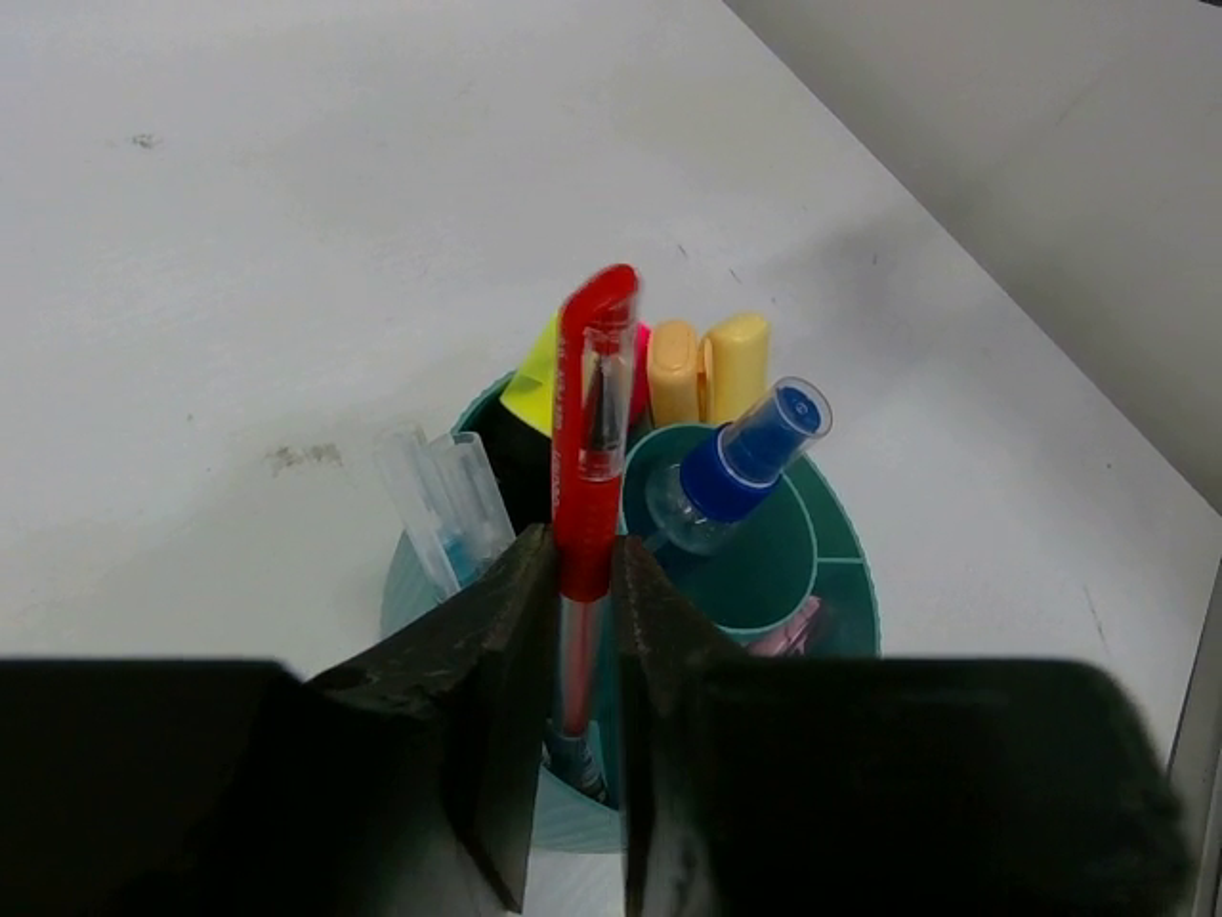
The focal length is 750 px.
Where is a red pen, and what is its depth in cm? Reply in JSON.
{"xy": [596, 342], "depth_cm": 11.7}
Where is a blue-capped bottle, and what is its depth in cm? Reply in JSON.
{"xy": [697, 497], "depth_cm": 19.9}
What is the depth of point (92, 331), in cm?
27.6
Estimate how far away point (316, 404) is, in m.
0.300
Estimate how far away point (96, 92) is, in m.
0.329
